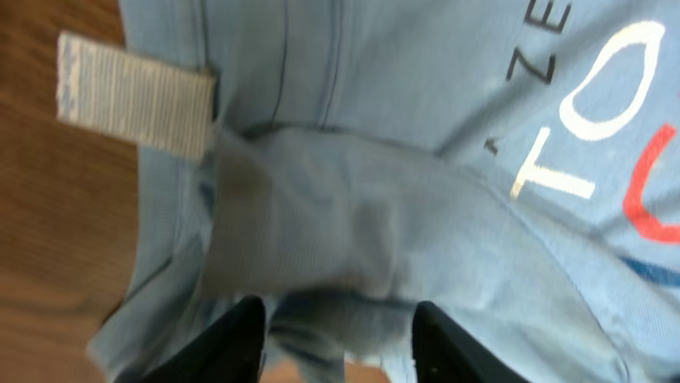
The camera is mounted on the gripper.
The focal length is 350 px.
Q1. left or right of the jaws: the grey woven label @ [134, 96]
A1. Left

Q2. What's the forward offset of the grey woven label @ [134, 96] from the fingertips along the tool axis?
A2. Approx. 4.0 cm

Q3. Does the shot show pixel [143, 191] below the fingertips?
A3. No

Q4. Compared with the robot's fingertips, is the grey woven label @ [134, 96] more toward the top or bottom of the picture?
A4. Top

